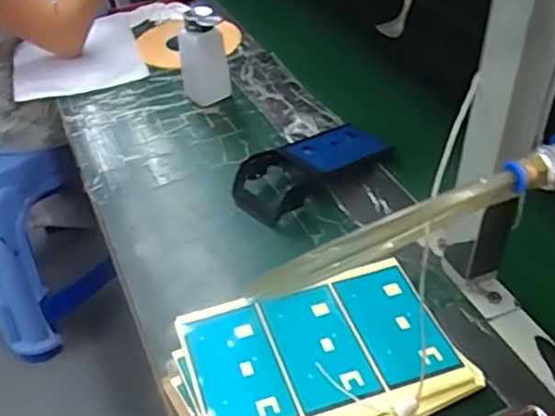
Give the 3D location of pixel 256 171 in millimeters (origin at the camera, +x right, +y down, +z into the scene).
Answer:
(-24, -42, 748)

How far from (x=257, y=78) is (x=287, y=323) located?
46.5cm

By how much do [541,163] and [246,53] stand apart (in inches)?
30.37

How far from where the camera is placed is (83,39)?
104.7cm

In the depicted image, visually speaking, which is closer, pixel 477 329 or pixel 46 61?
pixel 477 329

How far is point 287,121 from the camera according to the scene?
0.856 meters

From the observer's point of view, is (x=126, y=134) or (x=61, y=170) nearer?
(x=126, y=134)

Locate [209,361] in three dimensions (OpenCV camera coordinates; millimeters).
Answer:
(-59, 133, 552)

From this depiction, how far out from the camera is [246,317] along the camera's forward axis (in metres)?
0.589

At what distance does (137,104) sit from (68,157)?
37.3 centimetres

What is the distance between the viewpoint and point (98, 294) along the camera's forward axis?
1429 millimetres

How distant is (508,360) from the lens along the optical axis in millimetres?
571

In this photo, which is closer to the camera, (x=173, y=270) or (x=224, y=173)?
(x=173, y=270)

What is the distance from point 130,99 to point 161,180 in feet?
0.621

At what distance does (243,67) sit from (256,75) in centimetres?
2.9

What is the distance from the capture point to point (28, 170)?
3.929ft

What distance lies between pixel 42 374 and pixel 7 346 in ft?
0.344

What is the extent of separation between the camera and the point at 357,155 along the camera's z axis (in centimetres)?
77.9

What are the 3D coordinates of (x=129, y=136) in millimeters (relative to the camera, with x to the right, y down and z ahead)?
(-201, -97, 864)

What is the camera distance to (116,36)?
1.080 meters

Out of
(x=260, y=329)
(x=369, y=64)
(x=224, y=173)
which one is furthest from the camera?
(x=369, y=64)

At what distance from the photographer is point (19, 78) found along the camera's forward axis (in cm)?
98.9

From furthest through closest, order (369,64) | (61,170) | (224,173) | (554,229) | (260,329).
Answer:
(61,170)
(369,64)
(224,173)
(554,229)
(260,329)
